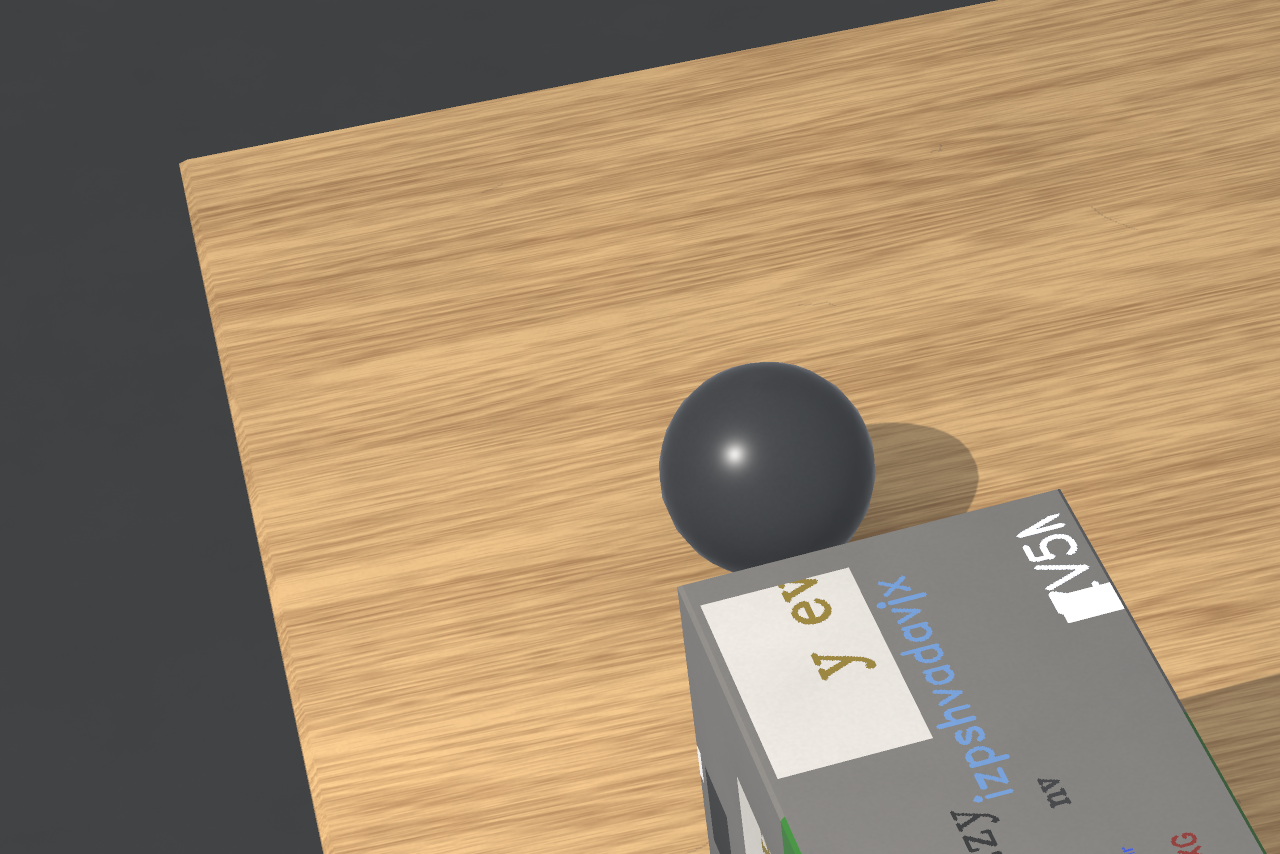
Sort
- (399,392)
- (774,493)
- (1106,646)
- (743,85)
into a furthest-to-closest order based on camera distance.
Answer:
1. (743,85)
2. (399,392)
3. (774,493)
4. (1106,646)

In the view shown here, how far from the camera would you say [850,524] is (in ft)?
2.841

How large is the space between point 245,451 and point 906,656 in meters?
0.227

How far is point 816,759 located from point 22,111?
1.741m

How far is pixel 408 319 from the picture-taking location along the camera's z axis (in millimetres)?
961

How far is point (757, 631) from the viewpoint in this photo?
75.6cm

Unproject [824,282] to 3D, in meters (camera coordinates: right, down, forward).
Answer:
(0.040, -0.031, 0.957)

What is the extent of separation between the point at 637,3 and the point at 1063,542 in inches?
66.70

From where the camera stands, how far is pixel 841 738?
0.734m

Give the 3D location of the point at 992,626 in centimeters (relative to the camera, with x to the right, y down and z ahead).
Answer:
(6.0, 3.4, 75.2)

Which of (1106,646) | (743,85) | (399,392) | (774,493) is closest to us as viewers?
(1106,646)

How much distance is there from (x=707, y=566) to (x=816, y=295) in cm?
9.0

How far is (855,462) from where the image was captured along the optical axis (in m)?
0.862

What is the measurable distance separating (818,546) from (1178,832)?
0.552 ft

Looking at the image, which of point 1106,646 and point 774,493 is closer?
point 1106,646

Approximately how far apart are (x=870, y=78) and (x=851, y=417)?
16.9 centimetres

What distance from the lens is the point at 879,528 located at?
891 millimetres

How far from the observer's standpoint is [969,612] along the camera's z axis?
755mm

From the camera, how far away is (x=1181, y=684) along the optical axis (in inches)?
33.33

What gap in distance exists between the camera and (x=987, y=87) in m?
1.008

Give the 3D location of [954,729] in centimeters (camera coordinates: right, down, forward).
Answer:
(5.2, 5.0, 73.3)

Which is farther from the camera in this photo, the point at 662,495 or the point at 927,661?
the point at 662,495

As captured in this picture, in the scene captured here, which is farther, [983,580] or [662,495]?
[662,495]
